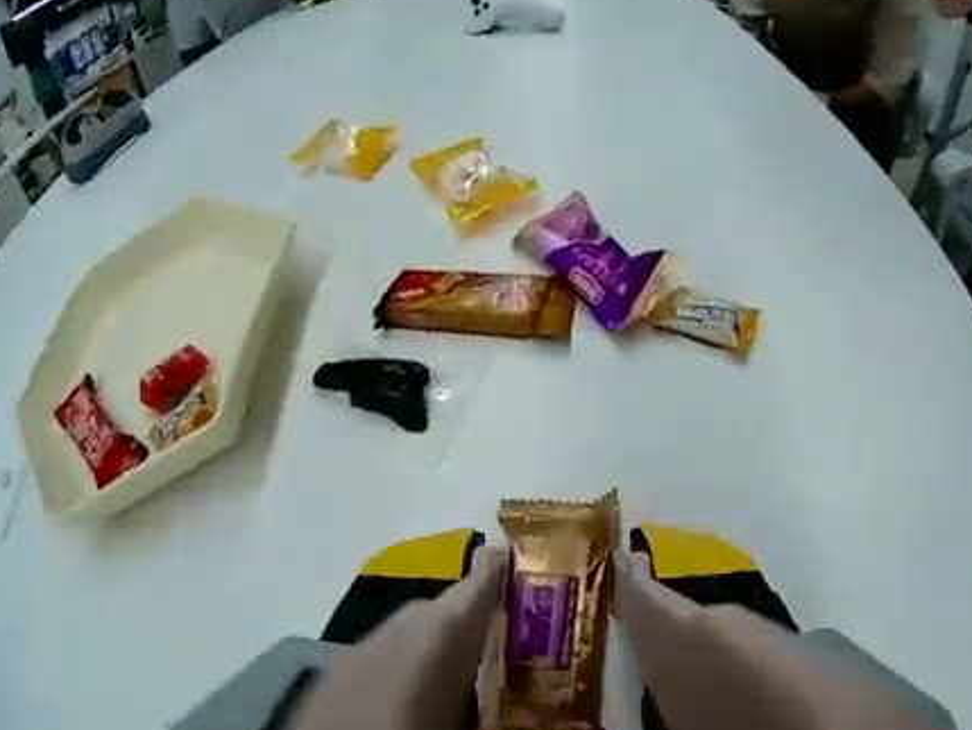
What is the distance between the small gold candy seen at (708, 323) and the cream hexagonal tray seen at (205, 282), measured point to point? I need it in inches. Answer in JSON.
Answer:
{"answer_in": 10.9}
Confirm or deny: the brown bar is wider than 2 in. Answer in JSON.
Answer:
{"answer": false}
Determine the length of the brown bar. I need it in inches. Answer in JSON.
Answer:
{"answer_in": 3.3}
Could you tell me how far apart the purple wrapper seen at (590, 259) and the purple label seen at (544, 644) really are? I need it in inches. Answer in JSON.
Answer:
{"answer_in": 5.8}
